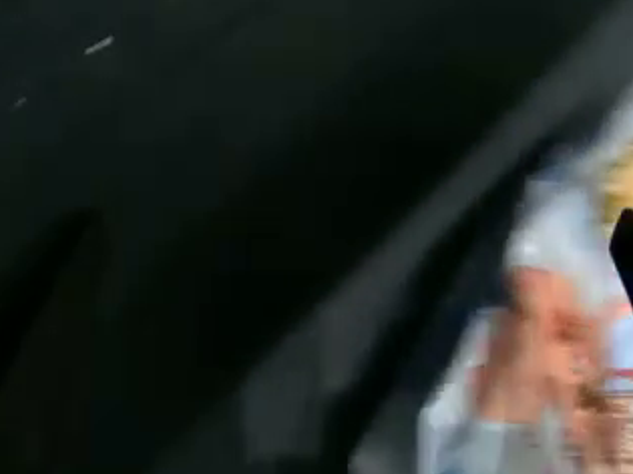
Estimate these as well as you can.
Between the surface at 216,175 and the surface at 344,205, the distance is 62 mm.
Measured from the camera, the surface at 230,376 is 272 mm away.
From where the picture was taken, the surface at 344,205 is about 305 mm away.
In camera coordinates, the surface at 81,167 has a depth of 309 mm.
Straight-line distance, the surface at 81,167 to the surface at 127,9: 77 mm.
